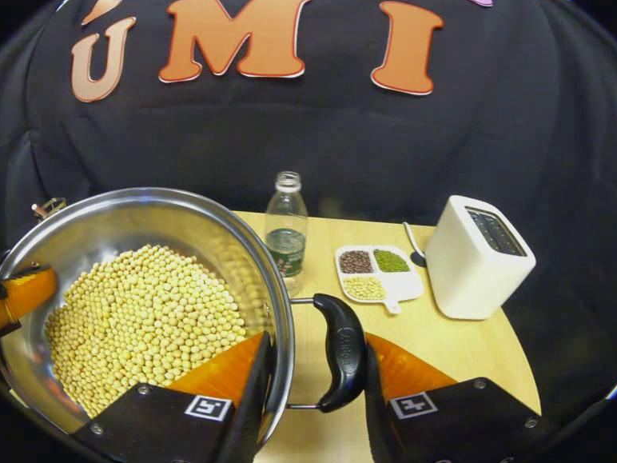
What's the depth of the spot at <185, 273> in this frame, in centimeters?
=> 19.2 centimeters
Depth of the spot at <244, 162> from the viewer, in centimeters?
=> 52.2 centimeters
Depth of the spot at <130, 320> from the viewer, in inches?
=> 5.9 inches
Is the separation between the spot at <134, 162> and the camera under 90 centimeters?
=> yes
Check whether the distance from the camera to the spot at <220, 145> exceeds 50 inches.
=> no
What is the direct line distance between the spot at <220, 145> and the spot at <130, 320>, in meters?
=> 0.450 meters
